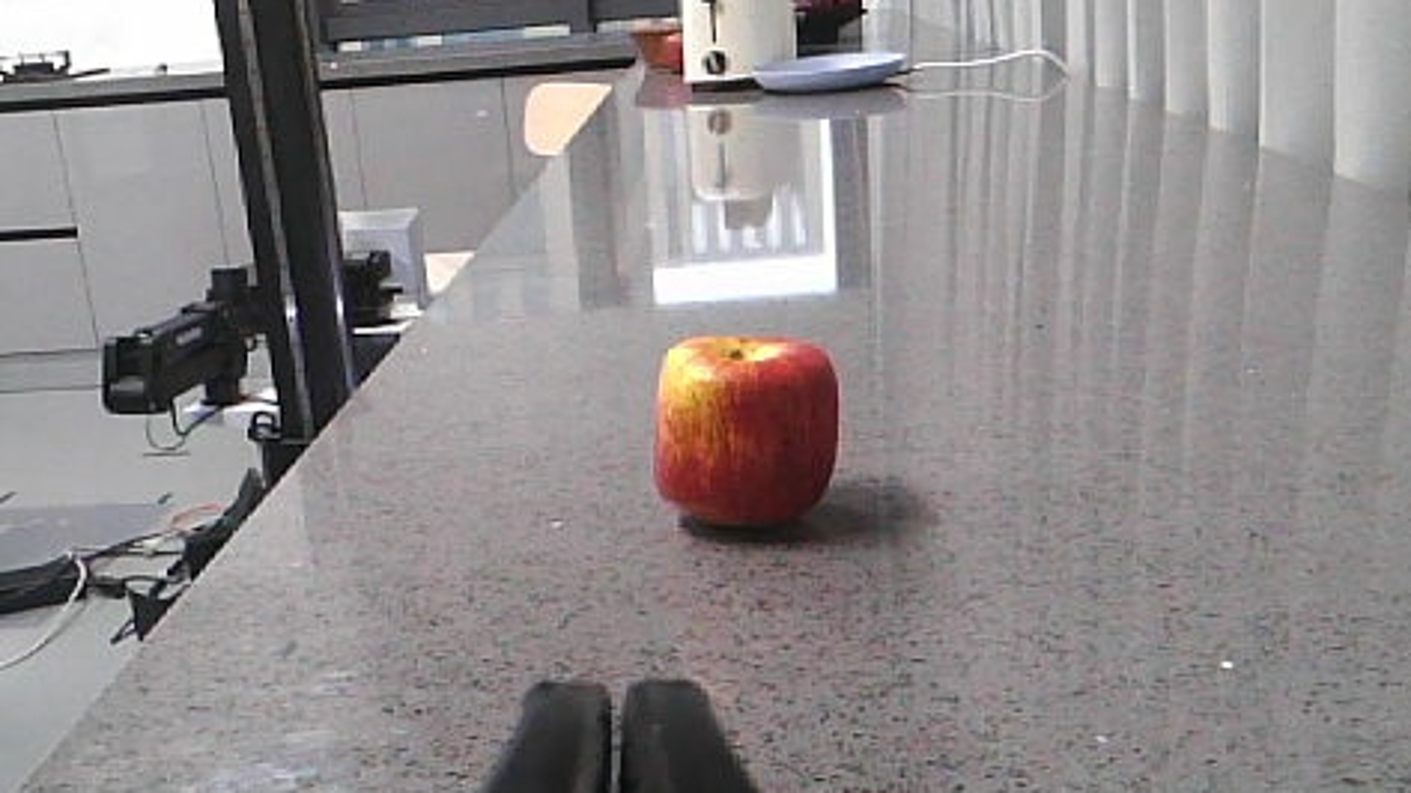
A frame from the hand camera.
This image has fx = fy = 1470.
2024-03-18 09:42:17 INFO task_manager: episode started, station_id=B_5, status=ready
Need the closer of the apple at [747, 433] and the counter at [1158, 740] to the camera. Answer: The counter
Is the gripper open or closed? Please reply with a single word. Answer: Closed
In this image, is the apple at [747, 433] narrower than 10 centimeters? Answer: Yes
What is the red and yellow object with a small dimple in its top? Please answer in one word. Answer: Apple
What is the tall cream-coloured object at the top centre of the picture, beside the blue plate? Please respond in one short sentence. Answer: It appears to be a toaster.
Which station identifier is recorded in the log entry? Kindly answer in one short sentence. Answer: The recorded station identifier is B_5.
